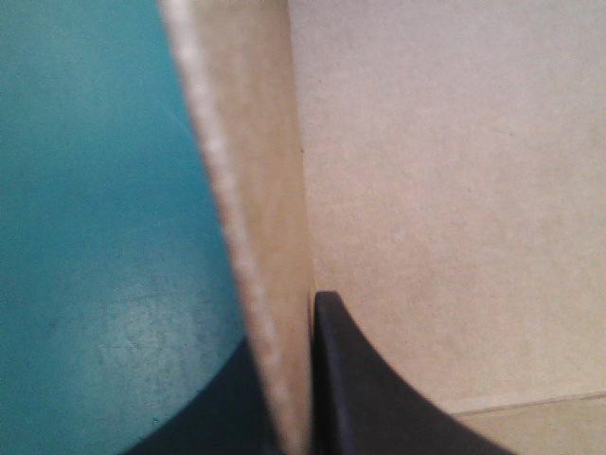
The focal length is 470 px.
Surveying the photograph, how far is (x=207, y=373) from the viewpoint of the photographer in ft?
0.843

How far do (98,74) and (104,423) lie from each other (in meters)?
0.195

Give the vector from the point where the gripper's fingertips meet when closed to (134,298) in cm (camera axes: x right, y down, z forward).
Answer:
(-9.3, 2.1, 14.2)

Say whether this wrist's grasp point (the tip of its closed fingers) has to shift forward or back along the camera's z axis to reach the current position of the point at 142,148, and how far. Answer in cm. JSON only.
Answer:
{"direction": "forward", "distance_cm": 14.1}

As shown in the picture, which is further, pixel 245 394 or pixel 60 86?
pixel 60 86

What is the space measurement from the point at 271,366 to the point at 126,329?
20.6cm

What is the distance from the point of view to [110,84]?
0.864ft

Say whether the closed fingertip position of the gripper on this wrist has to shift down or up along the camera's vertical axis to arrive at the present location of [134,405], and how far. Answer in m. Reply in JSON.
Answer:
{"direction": "down", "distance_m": 0.080}

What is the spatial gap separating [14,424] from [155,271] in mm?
122

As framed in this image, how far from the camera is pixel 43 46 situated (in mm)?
267

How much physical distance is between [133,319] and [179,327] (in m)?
0.027

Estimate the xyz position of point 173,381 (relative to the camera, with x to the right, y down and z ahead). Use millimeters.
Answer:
(-69, 97, 259)

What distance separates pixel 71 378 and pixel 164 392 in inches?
2.14

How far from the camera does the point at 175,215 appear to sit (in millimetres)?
259

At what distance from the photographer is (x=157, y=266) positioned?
10.25 inches

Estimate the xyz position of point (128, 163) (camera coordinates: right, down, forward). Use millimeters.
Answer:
(-95, -23, 262)

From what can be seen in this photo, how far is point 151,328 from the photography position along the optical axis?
0.261 meters

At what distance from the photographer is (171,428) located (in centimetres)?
6.5

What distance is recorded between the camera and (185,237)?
0.259 m

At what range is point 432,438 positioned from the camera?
60 mm

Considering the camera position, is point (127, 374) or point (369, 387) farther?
point (127, 374)

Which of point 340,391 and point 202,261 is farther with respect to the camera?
point 202,261

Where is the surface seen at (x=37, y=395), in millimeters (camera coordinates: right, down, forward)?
(-149, 109, 268)

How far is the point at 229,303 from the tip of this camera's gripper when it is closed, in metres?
0.143

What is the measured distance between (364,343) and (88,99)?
0.234 metres
